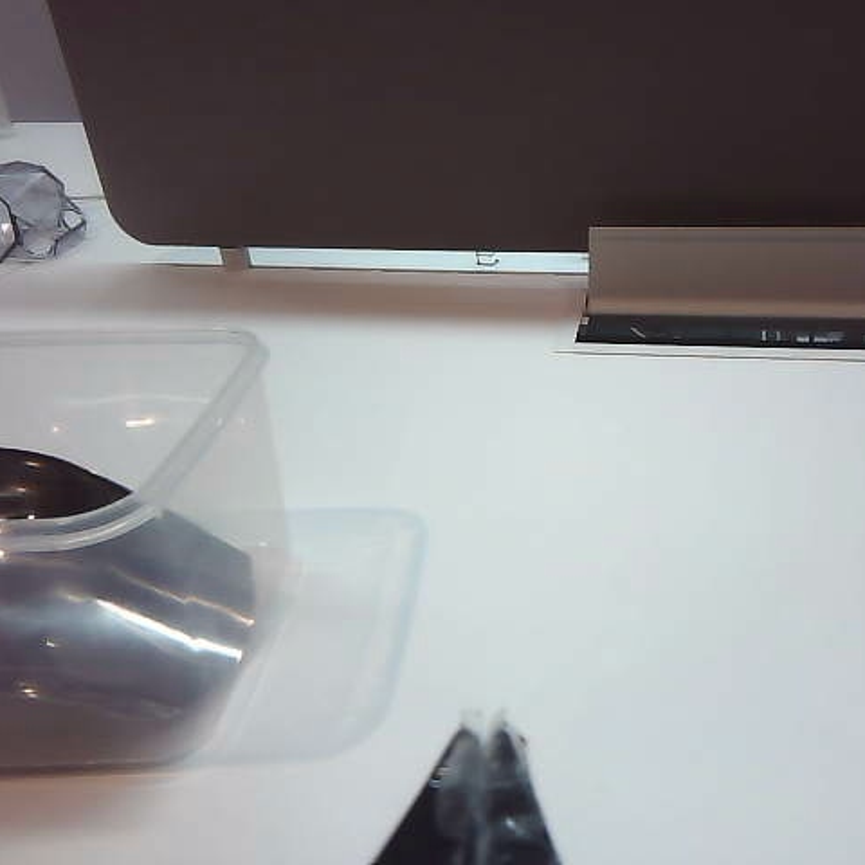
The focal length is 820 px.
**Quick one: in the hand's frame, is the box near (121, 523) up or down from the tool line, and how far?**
Down 5.8 cm

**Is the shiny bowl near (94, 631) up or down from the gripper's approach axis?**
Down

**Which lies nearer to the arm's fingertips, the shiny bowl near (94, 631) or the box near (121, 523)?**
The box

